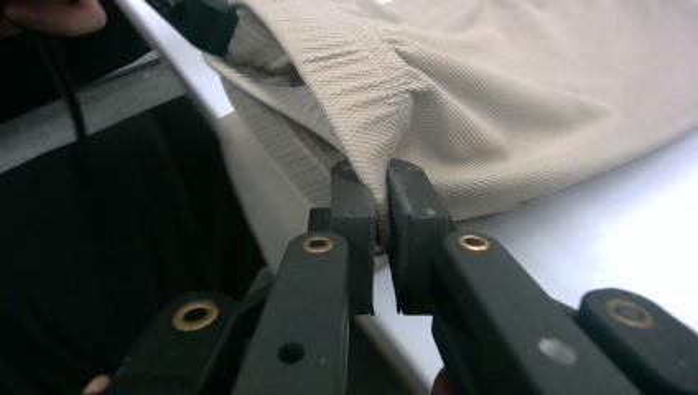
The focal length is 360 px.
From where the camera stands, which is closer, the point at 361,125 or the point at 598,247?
the point at 361,125

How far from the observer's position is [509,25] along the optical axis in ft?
0.76

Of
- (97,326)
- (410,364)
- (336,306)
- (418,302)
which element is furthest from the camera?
(97,326)

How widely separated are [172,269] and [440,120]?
23.3 cm

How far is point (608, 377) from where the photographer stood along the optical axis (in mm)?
44

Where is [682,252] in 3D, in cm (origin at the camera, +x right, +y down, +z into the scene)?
(14.0, 2.3, 14.9)

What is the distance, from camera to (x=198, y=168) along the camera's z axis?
0.31 metres

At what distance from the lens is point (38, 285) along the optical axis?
0.25 metres

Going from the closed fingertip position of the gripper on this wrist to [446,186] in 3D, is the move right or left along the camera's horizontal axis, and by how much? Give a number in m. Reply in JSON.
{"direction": "right", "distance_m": 0.027}

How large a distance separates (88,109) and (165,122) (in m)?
1.10

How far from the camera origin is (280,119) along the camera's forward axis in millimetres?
132

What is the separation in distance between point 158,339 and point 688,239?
0.20 m

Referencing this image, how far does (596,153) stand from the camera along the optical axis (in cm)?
16.5

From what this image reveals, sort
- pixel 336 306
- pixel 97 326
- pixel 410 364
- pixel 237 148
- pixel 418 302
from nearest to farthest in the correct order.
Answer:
pixel 336 306, pixel 418 302, pixel 410 364, pixel 237 148, pixel 97 326

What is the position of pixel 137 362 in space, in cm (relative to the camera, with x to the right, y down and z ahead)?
(-3.0, 2.3, 5.0)

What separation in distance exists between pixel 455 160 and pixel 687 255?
10.9cm

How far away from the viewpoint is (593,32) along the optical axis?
0.23m

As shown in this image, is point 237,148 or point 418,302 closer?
point 418,302

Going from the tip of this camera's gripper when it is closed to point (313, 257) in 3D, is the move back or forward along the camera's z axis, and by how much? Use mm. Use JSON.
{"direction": "back", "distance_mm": 44}

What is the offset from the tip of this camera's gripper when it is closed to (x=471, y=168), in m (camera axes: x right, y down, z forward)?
(0.038, -0.017, 0.023)

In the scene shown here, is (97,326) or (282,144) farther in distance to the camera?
(97,326)

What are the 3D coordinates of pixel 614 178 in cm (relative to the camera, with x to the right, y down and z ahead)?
(13.0, -0.9, 17.4)

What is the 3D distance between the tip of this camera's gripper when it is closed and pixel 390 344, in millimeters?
56

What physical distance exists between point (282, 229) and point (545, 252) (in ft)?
0.40

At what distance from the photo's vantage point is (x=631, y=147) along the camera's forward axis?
0.17m

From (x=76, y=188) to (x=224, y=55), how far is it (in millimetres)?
224

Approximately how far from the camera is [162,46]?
26.4 centimetres
